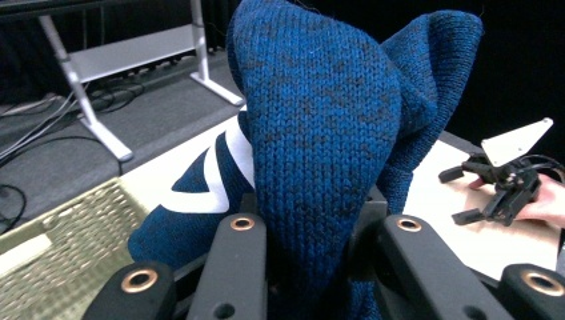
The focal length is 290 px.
So how far away from us is the knit at pixel x=320, y=134 in this picture in inches? Write numbers in words. Answer: Three inches.
What's the distance to the basket at pixel x=60, y=247 from the camera position in inches? Write numbers in words. Answer: Thirteen inches.
What distance separates the spot at x=336, y=46 from the camera in inches? Write numbers in words. Answer: Three inches.
Measure how far the basket at pixel x=60, y=247 and the knit at pixel x=320, y=134 are from each other. In inches, please. Write numbers in words. Answer: Fifteen inches.
Please compare the spot at x=28, y=118 and the spot at x=313, y=103 and say which is nearer to the camera. Answer: The spot at x=313, y=103.
hey which is further back, the spot at x=333, y=35 or the spot at x=147, y=27 Answer: The spot at x=147, y=27.
Need to know if the spot at x=175, y=90 is further from the camera than the spot at x=84, y=19. Reply YES or NO. Answer: YES.
Tell me how far it is between the spot at x=333, y=35 and the spot at x=28, y=118. In inches, please. Write numbers in words. Answer: Eighty-four inches.
